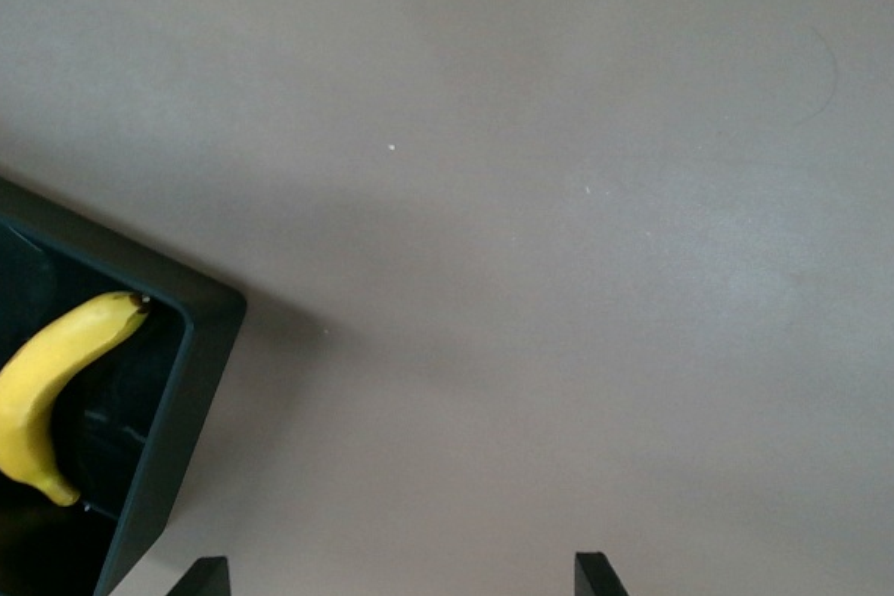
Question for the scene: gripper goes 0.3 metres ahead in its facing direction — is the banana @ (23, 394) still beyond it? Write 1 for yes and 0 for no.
0
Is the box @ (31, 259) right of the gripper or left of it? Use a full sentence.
To bring the tool in line with the box @ (31, 259), nudge it left.
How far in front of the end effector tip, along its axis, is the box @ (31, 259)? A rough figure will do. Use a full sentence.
The approach-axis offset between the TCP and the box @ (31, 259) is 28 centimetres.
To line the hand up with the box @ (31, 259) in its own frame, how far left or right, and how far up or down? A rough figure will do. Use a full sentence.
The alignment correction needed for the box @ (31, 259) in the tool frame is 29 centimetres left and 10 centimetres up.
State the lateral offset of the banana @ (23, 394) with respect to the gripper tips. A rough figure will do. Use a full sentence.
The side offset from the fingertips to the banana @ (23, 394) works out to 29 centimetres left.
